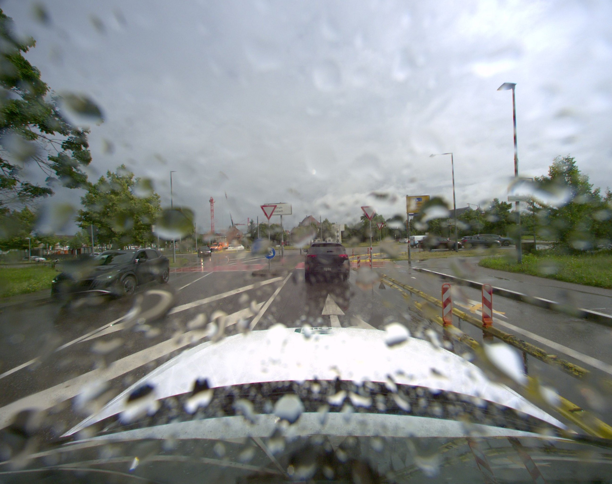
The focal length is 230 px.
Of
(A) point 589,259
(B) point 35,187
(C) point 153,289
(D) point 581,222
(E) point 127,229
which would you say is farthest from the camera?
(E) point 127,229

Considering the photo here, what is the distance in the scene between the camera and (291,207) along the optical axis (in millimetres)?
15586

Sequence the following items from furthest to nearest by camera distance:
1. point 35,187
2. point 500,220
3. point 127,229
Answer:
point 500,220
point 127,229
point 35,187

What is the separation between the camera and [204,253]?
118ft

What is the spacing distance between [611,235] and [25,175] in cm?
3324

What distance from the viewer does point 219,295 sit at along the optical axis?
6953 millimetres

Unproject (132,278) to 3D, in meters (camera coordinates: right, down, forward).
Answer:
(-6.15, 1.31, 7.90)

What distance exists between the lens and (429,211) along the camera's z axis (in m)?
15.1

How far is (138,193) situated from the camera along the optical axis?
32.9 meters

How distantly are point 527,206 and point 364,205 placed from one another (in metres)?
11.1

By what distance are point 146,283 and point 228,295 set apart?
4.09m

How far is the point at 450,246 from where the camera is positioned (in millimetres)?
26414

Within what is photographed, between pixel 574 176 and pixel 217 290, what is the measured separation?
20.3 meters

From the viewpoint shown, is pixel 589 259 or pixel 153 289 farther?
pixel 589 259

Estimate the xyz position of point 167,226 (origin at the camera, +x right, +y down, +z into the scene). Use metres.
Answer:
(-16.78, -1.64, 26.87)

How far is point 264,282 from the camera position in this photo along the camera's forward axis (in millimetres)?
8697

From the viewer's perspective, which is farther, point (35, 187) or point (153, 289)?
point (35, 187)

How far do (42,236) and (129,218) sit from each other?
40430 mm

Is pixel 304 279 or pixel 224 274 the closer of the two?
pixel 304 279

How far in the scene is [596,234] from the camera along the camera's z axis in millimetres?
14688

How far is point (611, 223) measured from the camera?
12327 millimetres

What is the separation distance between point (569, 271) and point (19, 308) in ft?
56.1

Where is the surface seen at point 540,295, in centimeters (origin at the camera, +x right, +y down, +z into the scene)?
(559, 130, 557)
